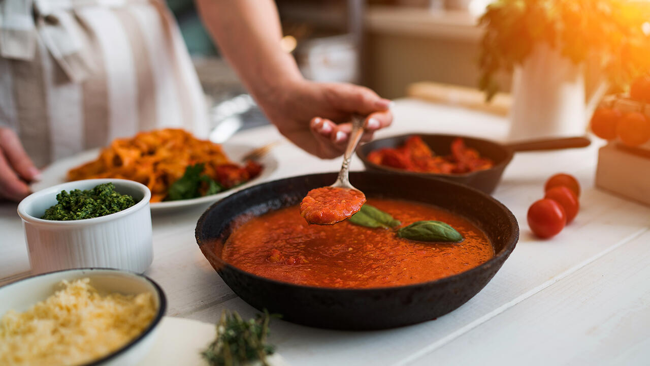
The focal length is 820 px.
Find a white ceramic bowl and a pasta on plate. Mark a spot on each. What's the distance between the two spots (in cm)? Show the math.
White ceramic bowl: at (88, 234), depth ≈ 62.5 cm
Pasta on plate: at (167, 163), depth ≈ 85.0 cm
Difference across the image ≈ 6.1 cm
Depth difference = 85.0 − 62.5 = 22.5 cm
Total distance = √(difference across the image² + depth difference²) = √(6.1² + 22.5²) = 23.3 cm
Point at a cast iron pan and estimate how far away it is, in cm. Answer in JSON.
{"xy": [357, 299], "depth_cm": 56.3}
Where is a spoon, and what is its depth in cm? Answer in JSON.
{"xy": [338, 191], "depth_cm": 73.7}
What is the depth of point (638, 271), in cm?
68.4
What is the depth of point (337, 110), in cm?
91.0
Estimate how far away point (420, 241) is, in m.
0.682
